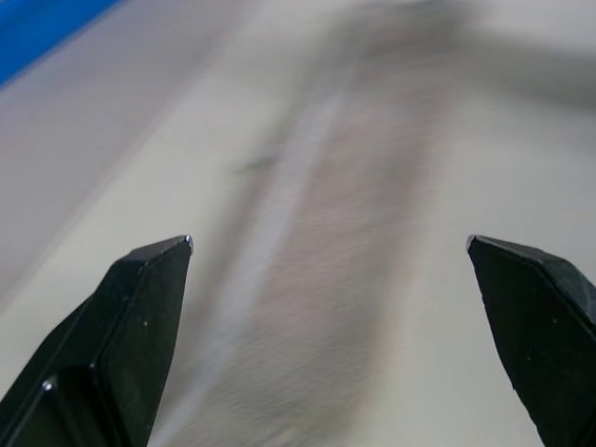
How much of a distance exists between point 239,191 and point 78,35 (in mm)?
295

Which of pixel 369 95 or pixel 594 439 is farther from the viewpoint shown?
pixel 369 95

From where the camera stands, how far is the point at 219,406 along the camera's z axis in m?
0.175

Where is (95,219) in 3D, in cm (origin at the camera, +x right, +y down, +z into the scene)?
(-12.4, -0.3, 25.4)

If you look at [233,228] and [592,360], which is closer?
[592,360]

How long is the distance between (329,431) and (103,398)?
129mm

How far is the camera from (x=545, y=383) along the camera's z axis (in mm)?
73

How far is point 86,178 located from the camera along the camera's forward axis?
0.913ft

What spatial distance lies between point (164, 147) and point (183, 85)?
2.89 inches

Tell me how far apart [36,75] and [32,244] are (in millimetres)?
206

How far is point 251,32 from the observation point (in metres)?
0.378

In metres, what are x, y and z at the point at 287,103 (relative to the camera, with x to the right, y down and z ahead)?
(-0.008, -0.086, 0.301)

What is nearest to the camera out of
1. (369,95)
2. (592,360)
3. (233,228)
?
(592,360)

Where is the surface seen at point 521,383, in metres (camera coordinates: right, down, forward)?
(0.044, 0.031, 0.080)

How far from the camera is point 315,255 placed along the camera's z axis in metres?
0.221

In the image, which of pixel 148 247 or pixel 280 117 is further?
pixel 280 117

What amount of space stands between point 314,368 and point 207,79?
248 millimetres

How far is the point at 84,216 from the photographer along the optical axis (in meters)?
0.257

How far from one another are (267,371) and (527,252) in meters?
0.132

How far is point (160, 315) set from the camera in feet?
0.260

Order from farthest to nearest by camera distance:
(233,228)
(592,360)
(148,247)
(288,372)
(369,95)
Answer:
(369,95)
(233,228)
(288,372)
(148,247)
(592,360)

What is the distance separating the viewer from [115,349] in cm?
6.1

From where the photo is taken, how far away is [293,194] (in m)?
0.248
